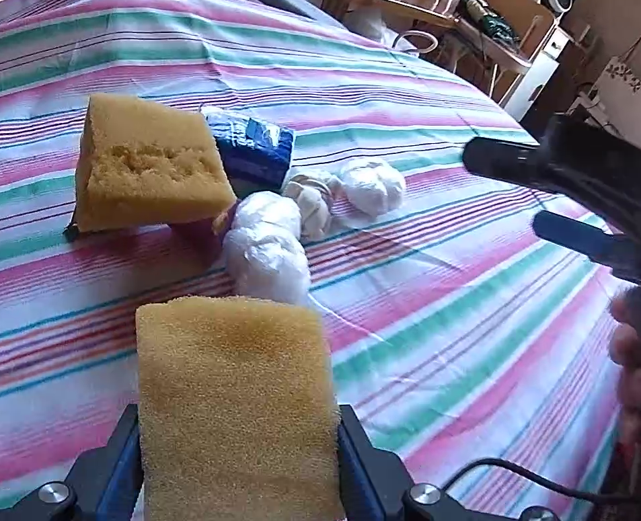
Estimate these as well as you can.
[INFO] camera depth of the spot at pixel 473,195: 16.3 in
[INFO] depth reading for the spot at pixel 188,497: 3.5 in
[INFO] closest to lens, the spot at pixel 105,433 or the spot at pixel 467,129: the spot at pixel 105,433
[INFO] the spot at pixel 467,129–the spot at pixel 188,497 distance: 21.8 in
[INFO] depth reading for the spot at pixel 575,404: 11.3 in
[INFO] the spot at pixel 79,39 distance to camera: 11.3 in
